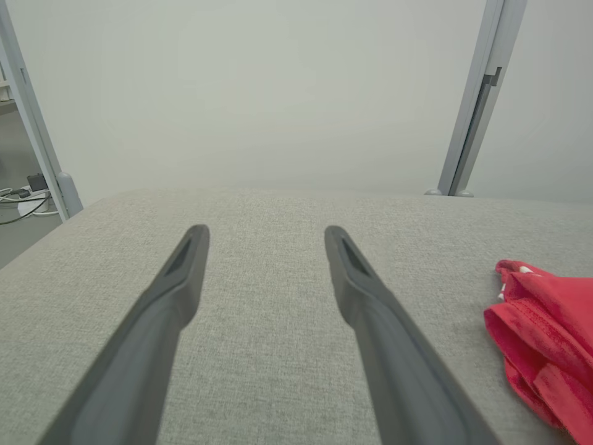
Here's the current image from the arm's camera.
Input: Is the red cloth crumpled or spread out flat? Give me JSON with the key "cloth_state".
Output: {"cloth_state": "crumpled"}
Input: Has the point at (211, 169) got more than 1300 mm of space between it and the camera? True or false?
Output: False.
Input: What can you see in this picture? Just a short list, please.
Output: Gripper fingers, bright cloth, fabric-covered surface, pale panels, metal posts, cables
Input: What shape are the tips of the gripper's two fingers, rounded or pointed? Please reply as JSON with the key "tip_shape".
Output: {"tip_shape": "rounded"}
